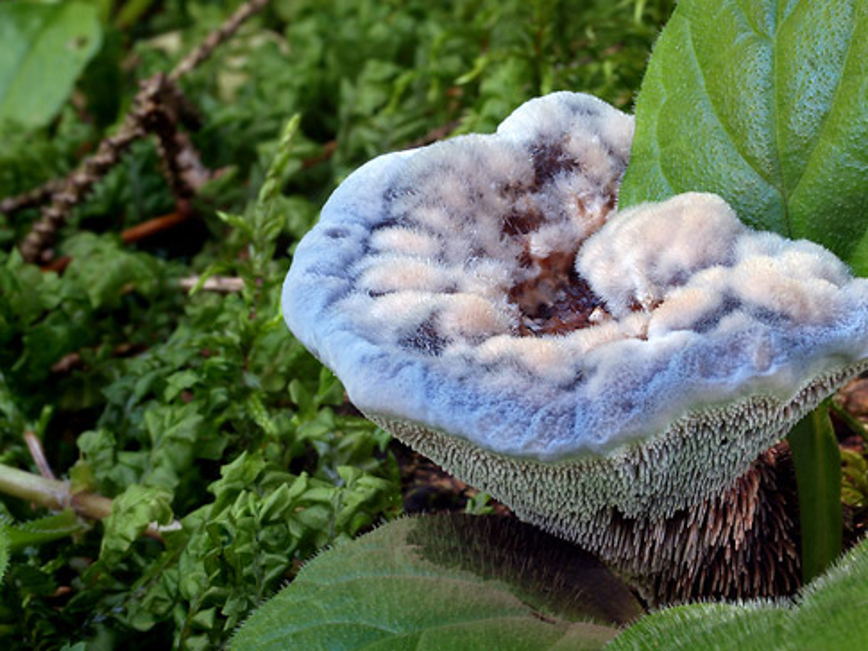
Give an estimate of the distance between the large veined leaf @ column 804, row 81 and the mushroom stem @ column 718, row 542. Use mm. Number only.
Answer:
51
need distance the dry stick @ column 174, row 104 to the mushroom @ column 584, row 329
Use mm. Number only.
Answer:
150
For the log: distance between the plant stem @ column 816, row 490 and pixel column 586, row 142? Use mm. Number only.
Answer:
48
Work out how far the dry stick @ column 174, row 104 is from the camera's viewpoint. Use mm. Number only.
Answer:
288
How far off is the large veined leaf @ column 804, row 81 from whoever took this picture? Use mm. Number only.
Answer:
174
